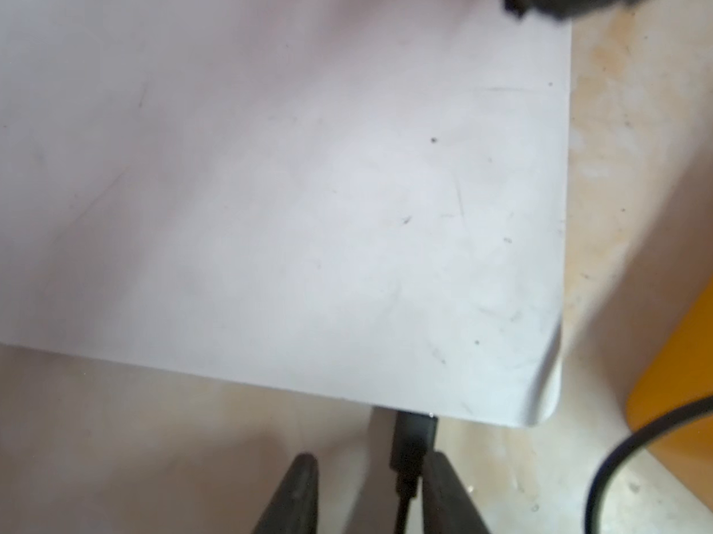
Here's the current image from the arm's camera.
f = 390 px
Q: If I'm looking through this camera, how far away is the silver laptop seen at (225, 183)? Round it. Tell me briefly.
A: I'd say 0.11m.
Q: distance gripper fingertips→the black lead seen at (706, 405)? Round it. Tell me briefly.
A: It measures 0.07m.
Q: The silver laptop seen at (225, 183) relative to the end effector axis, up/down, as seen from the wrist camera? Round it. Tell me briefly.
A: Nudge it 0.06m up.
Q: Is the target, the black charger plug seen at (414, 440), left or right of where the fingers are? Tell me briefly.
A: The answer is right.
Q: You're trying to reach the silver laptop seen at (225, 183). Move left or right? Tell me briefly.
A: Left, I think.
